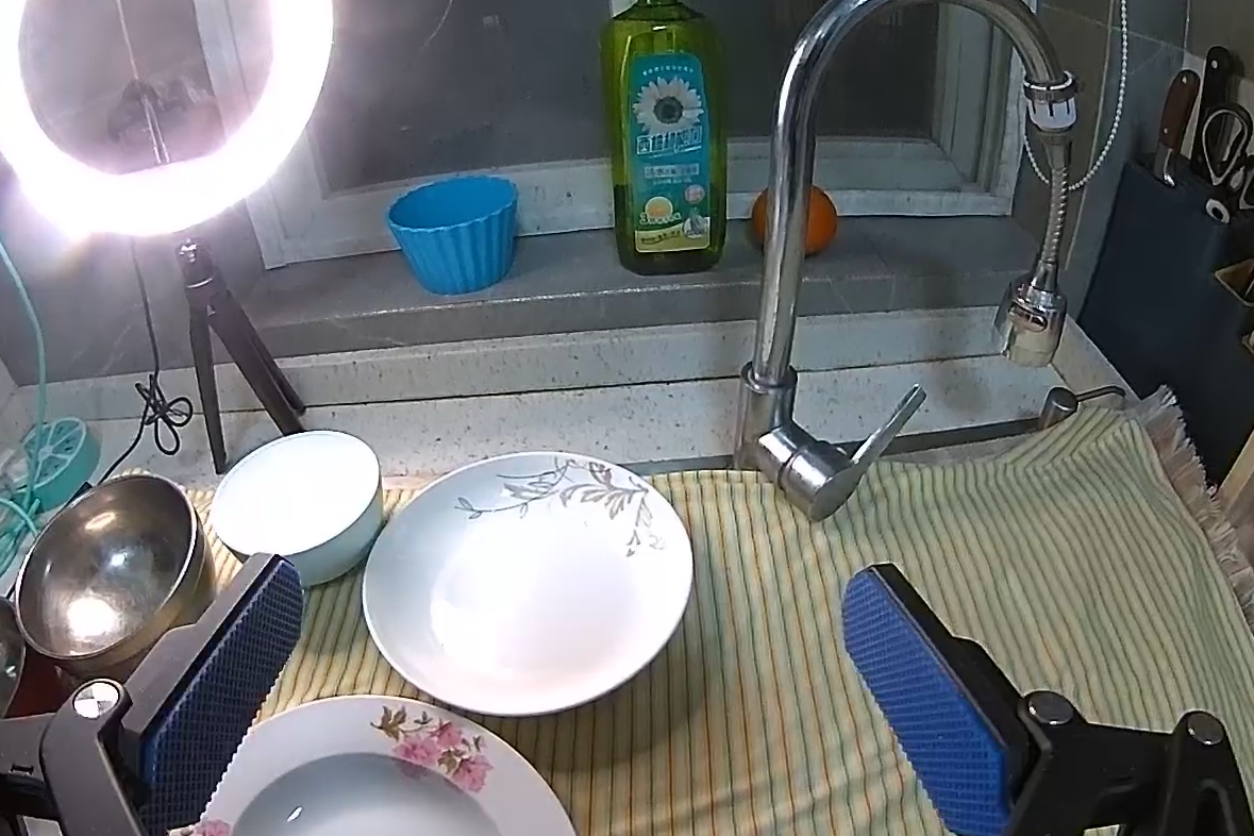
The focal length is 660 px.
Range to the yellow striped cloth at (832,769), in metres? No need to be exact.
The camera is 0.26 metres from the yellow striped cloth at (832,769).

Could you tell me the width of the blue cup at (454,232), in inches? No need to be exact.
It measures about 4 inches.

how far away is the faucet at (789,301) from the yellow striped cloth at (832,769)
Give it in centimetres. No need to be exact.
Around 25 centimetres.

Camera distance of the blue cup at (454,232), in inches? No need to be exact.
19 inches or so.

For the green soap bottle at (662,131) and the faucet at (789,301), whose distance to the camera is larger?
The farther one is the green soap bottle.

